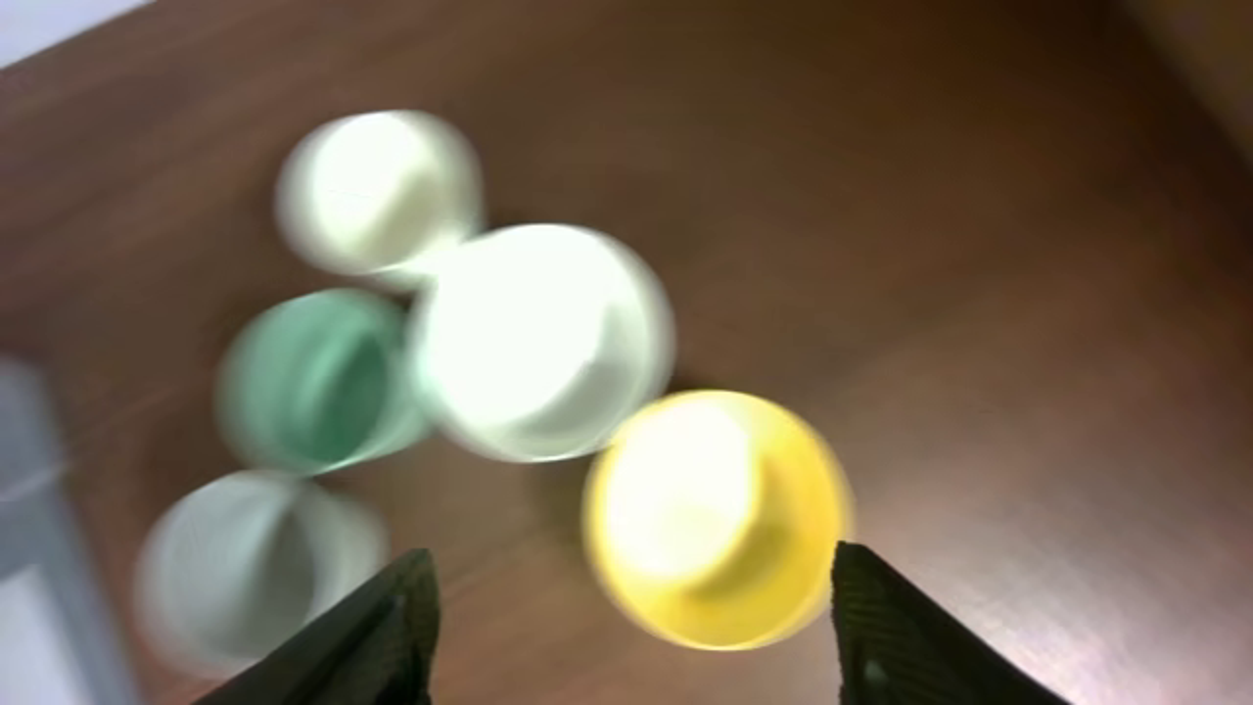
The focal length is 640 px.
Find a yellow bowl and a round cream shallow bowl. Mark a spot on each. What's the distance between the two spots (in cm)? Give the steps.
Yellow bowl: pixel (719, 498), depth ≈ 34.6 cm
Round cream shallow bowl: pixel (380, 192), depth ≈ 32.2 cm
Difference in the image plane ≈ 23.8 cm
Depth difference = 34.6 - 32.2 = 2.4 cm
Total distance = sqrt(difference in the image plane^2 + depth difference^2) = sqrt(23.8^2 + 2.4^2) = 23.9 cm
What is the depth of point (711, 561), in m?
0.34
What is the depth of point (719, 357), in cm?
36.1
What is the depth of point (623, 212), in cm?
37.7
